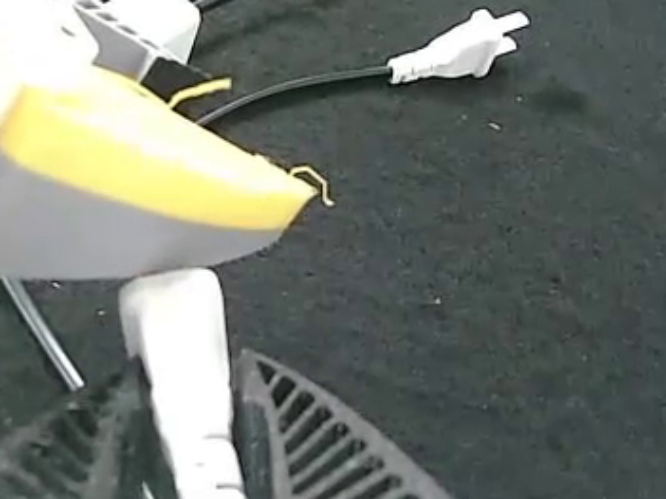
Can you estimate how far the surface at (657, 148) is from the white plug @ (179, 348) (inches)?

9.6 in

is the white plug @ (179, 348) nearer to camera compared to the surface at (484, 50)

yep

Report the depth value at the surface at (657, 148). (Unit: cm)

31.4 cm

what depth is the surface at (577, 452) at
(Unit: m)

0.233 m

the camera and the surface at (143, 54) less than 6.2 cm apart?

nope

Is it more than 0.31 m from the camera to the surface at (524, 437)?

nope

